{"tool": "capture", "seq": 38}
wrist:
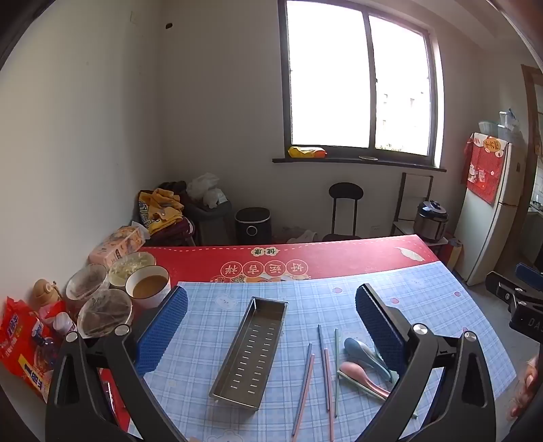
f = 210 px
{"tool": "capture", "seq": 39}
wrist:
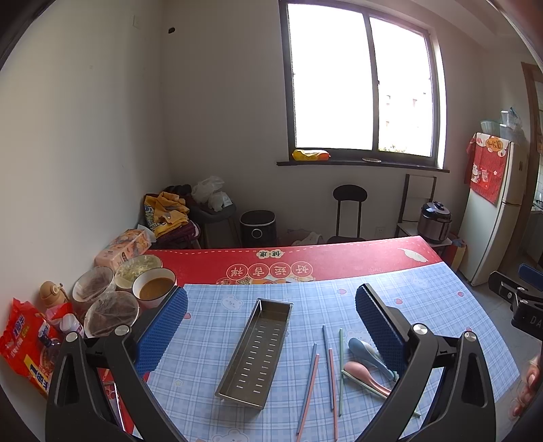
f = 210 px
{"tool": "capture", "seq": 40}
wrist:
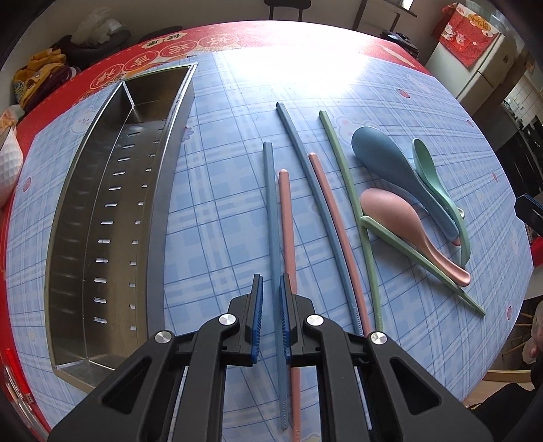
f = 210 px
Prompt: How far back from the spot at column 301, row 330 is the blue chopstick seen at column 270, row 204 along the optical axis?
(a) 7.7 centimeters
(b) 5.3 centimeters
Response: a

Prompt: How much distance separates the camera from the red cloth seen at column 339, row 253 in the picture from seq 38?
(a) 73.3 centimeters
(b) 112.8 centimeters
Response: a

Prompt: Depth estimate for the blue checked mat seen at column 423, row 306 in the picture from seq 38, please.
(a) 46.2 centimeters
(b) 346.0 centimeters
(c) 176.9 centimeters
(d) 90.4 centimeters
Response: a

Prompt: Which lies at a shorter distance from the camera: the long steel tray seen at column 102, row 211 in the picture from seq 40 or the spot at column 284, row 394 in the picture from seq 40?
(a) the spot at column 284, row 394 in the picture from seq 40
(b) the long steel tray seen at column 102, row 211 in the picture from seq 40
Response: a

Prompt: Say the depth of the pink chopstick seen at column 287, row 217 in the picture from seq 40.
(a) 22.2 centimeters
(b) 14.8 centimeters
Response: b

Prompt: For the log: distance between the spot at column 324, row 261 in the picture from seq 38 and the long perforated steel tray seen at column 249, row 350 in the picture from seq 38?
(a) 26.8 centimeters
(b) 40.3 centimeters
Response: b

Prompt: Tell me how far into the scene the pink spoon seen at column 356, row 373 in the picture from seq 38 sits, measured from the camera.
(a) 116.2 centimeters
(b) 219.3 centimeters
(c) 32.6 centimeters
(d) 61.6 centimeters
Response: c

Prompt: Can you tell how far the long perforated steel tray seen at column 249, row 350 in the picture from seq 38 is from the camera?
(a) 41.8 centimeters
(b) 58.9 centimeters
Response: a

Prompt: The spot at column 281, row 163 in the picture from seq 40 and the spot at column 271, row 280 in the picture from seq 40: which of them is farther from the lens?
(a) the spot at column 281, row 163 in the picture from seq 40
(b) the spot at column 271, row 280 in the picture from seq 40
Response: a

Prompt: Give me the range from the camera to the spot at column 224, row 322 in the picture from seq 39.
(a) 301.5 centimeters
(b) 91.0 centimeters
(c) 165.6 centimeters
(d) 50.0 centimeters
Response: d

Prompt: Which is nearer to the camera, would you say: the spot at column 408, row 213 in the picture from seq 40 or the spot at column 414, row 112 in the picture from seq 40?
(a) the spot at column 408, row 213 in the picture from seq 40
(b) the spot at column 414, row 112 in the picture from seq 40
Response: a

